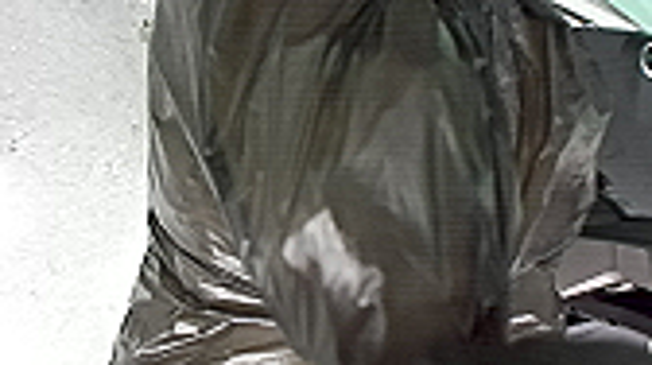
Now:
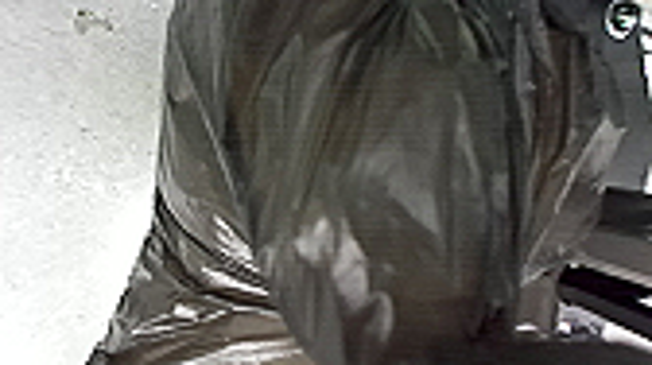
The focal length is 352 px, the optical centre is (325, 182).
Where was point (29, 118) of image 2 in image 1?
[88, 113]
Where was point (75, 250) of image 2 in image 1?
[114, 239]
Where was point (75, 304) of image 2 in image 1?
[107, 292]
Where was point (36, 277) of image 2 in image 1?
[76, 262]
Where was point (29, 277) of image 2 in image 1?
[69, 261]
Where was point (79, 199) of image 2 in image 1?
[123, 191]
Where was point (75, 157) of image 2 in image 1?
[125, 151]
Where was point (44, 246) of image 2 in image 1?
[87, 233]
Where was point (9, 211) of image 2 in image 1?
[60, 197]
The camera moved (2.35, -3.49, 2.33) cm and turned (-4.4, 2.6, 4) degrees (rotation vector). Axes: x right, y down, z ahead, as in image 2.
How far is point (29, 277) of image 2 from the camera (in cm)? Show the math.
Same point in image 1: (69, 261)
Lens distortion: small
Corrected for the turn = (69, 261) rotated by (4.4, -2.6, -4) degrees = (54, 254)
Shift in x = 54 - 29 = 25 px
Pixels from centre = 54 - 325 = -271 px
Depth = (focal length × move right - pixels from centre × move ahead) / shift = (352 × 2.35 - (-271) × 2.33) / 25 = (827.2 - (-631.43)) / 25 = 1458.63 / 25 = 58.3 cm
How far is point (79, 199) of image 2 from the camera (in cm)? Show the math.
Same point in image 1: (123, 191)
Lens distortion: small
Corrected for the turn = (123, 191) rotated by (4.4, -2.6, -4) degrees = (102, 179)
Shift in x = 102 - 79 = 23 px
Pixels from centre = 102 - 325 = -223 px
Depth = (focal length × move right - pixels from centre × move ahead) / shift = (352 × 2.35 - (-223) × 2.33) / 23 = (827.2 - (-519.59)) / 23 = 1346.79 / 23 = 58.6 cm
